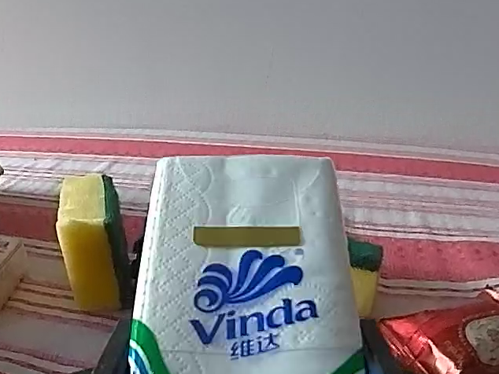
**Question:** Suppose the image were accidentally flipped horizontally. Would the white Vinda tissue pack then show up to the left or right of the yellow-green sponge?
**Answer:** Left.

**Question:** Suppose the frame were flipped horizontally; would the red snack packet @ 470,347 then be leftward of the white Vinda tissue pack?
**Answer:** Yes.

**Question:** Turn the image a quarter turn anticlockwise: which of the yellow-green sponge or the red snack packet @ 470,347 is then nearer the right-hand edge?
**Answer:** The red snack packet.

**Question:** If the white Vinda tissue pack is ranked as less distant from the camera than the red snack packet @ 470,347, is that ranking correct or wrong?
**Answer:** Correct.

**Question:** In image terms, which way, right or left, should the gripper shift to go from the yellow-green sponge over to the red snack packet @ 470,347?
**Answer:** Right.

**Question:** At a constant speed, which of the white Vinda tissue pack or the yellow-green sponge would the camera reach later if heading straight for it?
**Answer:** The yellow-green sponge.

